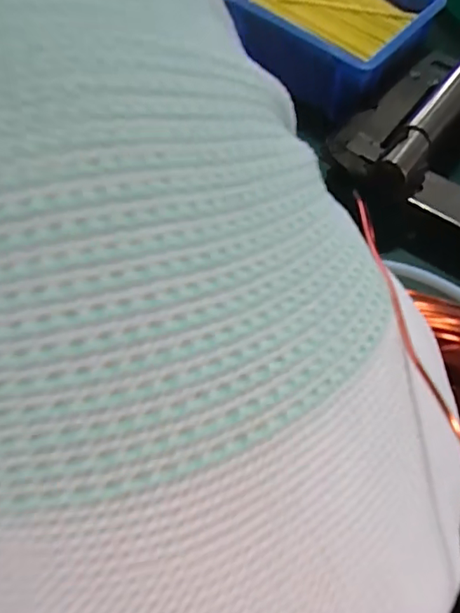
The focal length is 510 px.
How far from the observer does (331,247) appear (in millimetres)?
91

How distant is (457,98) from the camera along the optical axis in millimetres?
342

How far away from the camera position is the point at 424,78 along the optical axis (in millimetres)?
390

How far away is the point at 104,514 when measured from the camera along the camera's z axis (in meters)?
0.078

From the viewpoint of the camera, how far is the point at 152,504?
8.0 centimetres
